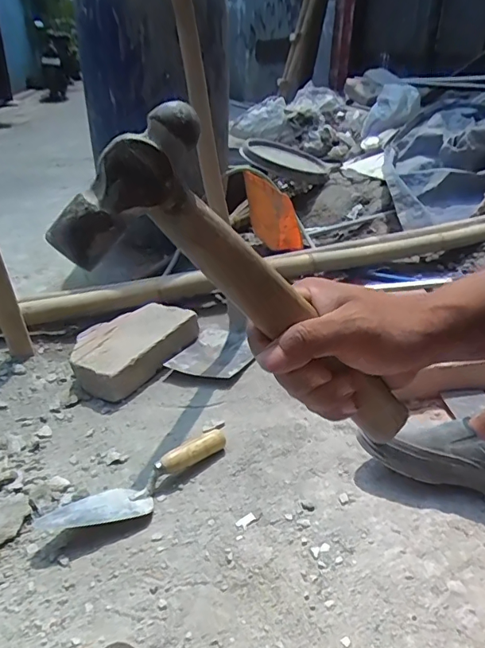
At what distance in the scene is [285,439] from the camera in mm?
825

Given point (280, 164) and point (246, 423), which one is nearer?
point (246, 423)

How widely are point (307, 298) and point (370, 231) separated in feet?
5.54

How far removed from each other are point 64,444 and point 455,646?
2.218 ft

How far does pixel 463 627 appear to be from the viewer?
502mm

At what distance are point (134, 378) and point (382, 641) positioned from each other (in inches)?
26.61

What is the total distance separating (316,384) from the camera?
29.3 cm

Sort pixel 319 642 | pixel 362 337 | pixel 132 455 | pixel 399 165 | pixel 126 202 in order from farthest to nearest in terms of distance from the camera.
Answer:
pixel 399 165
pixel 132 455
pixel 319 642
pixel 362 337
pixel 126 202

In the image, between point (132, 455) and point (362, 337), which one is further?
point (132, 455)

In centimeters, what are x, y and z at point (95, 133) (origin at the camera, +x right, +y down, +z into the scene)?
(-47.3, -61.0, 154.4)

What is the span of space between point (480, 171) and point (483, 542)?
1.80 meters

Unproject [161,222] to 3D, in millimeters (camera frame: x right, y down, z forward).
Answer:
(-41, -52, 247)

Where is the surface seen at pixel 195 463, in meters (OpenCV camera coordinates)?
(-0.076, 0.225, 0.777)

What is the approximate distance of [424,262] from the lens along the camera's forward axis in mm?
1674

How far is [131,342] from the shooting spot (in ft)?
3.48

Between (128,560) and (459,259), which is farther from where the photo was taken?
(459,259)

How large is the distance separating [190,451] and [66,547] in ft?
0.71

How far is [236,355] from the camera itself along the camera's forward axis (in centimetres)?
111.2

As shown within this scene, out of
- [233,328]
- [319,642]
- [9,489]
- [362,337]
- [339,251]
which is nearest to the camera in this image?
[362,337]

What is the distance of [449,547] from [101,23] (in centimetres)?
145.1

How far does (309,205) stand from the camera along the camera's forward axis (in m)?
2.10

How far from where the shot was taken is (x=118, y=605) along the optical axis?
21.95 inches

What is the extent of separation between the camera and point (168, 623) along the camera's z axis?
0.53m
